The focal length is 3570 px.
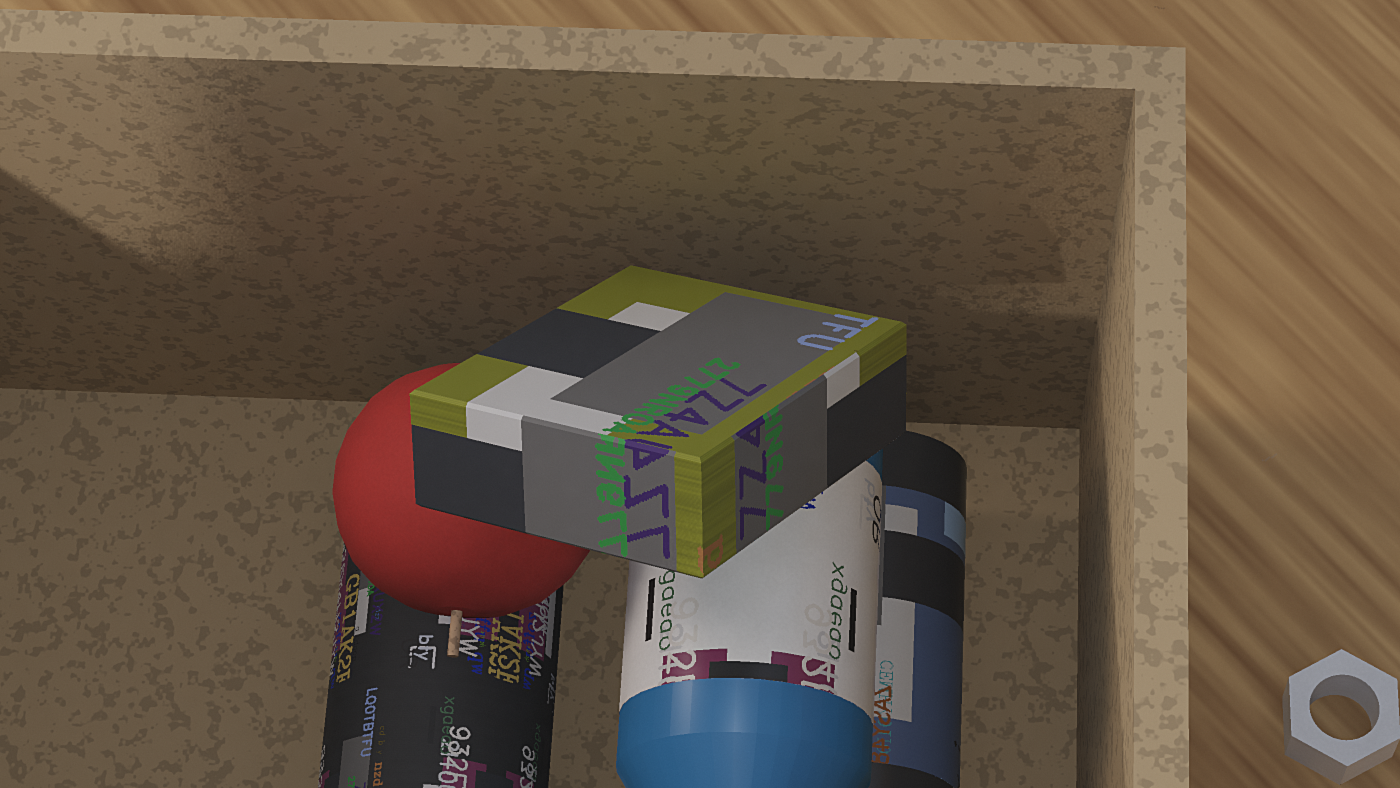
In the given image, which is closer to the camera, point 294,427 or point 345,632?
point 345,632

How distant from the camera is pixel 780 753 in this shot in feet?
2.497

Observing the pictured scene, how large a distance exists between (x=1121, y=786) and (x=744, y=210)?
0.548 ft

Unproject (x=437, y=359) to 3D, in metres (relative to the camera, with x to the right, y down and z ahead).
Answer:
(-0.064, -0.008, 0.877)

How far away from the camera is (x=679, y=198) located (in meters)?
0.796

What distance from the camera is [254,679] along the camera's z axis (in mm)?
870

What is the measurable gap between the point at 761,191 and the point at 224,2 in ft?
0.742

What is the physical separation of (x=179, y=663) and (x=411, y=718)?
89mm

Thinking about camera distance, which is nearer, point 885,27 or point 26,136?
point 26,136

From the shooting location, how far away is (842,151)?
0.773 m

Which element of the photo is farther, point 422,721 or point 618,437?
point 422,721

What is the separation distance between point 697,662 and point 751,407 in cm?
7.3

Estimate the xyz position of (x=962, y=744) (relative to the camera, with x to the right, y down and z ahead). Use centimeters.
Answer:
(6.3, 8.4, 85.8)

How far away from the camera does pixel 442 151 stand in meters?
0.783

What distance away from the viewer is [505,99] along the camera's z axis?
0.761m

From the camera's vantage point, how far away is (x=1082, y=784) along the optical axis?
2.721 ft

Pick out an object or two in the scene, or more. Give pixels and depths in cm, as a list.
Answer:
- nut (1356,687): 85.6 cm

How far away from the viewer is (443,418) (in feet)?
2.399
